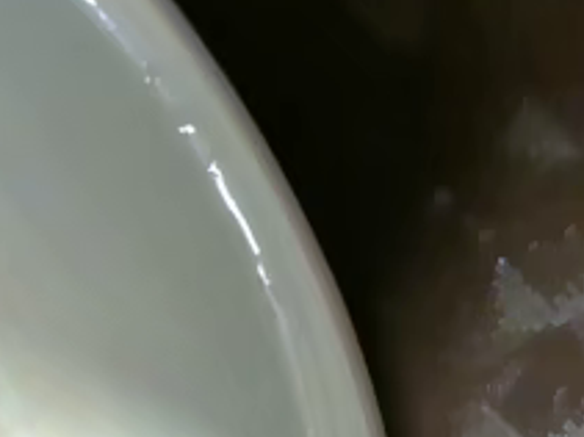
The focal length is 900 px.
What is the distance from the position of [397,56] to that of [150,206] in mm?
33

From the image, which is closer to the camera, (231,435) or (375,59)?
(375,59)

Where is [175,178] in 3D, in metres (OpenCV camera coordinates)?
(-0.012, -0.004, 0.098)

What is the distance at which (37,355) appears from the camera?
11.2 centimetres

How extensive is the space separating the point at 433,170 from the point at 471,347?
20 mm

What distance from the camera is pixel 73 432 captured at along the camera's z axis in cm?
11.5

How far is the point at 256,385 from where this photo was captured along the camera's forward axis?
0.343 ft

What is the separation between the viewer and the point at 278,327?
0.101 metres

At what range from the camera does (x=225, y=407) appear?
4.20 inches

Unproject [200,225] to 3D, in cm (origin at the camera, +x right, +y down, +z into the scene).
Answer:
(-1.0, 0.1, 9.9)

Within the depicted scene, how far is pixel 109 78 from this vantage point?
0.096 meters

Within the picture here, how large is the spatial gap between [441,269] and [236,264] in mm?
23

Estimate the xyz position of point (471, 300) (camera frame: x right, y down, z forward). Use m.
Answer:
(0.019, 0.008, 0.092)

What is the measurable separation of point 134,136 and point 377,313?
32 millimetres

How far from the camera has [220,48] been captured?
0.295 ft

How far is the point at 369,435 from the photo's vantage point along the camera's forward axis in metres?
0.101

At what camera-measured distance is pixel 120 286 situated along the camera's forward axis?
0.105 metres

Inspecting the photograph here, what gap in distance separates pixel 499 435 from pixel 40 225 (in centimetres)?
5.7
